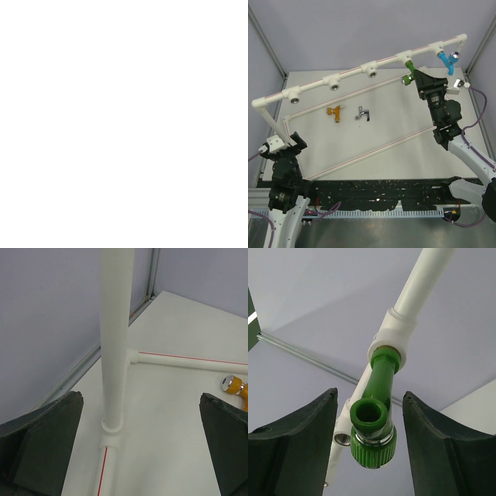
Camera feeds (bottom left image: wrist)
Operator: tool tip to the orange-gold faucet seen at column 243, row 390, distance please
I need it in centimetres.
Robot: 34.5
